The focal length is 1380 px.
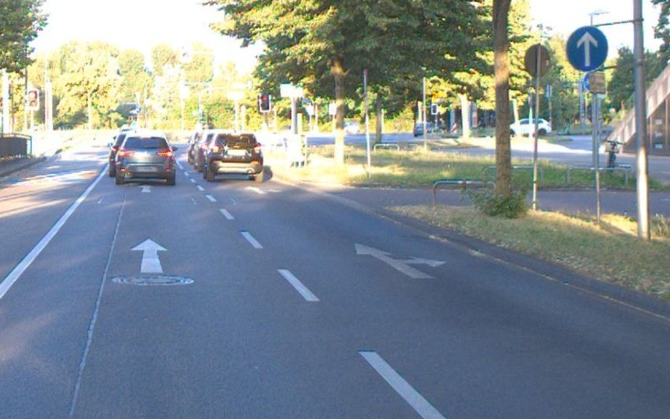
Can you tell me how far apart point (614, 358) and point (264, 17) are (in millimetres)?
34142

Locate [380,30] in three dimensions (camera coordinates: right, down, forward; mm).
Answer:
(1400, -5282, 43052)

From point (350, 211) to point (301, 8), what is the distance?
51.6ft

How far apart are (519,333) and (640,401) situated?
2781mm

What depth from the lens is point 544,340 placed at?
35.1 ft

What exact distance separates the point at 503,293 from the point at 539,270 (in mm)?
2663

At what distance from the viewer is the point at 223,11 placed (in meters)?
44.9

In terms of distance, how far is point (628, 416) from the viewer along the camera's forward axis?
8.02 meters

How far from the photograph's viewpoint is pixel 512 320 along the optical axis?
11.9 metres

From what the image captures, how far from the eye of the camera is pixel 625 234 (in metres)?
20.6

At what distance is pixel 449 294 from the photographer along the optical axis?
541 inches

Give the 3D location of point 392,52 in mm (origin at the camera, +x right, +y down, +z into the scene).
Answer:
(1676, -4414, 41067)

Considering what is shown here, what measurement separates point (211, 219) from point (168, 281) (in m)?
10.5

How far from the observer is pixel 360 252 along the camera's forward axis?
61.1 feet

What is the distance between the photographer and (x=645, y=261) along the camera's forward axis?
1536 centimetres

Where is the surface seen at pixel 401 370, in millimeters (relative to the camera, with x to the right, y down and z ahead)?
(417, 995, 9181)

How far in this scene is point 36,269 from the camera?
1520 cm

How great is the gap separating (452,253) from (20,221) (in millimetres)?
8285
